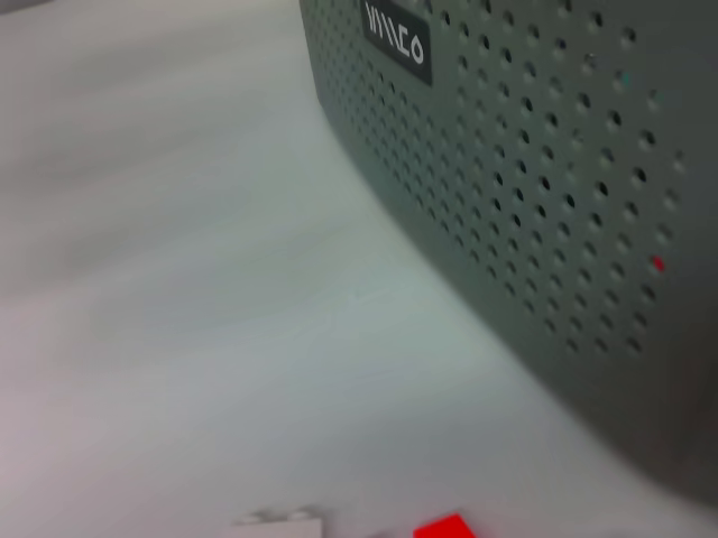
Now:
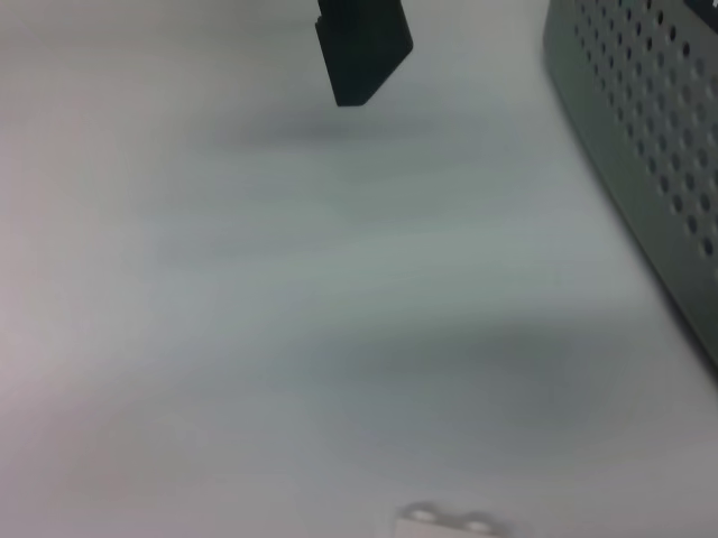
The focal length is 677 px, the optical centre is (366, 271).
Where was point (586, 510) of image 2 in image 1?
[396, 473]
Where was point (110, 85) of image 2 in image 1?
out of view
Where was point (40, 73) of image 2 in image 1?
out of view
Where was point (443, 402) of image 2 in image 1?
[266, 421]
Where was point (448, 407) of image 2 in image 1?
[270, 423]
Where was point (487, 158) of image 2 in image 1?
[286, 206]
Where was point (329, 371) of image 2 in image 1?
[161, 425]
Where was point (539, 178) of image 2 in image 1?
[332, 211]
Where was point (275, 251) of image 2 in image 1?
[102, 336]
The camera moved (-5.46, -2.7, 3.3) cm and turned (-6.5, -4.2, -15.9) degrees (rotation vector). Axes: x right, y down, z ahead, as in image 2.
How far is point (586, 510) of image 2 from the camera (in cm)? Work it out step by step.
In image 1: (396, 473)
Lens distortion: small
Corrected for the turn = (396, 473) rotated by (6.5, 4.2, 15.9) degrees = (399, 400)
Shift in x = 399 − 586 = -187 px
Pixels from centre = 399 − 366 = 33 px
Depth = (focal length × move right − pixels from centre × move ahead) / shift = (677 × (-5.46) − 33 × 3.3) / (-187) = (-3696.42 − 108.9) / (-187) = -3805.32 / (-187) = 20.3 cm
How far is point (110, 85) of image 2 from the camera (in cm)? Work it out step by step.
In image 1: out of view, so can't triangulate
Depth by eye ≈ 33.2 cm
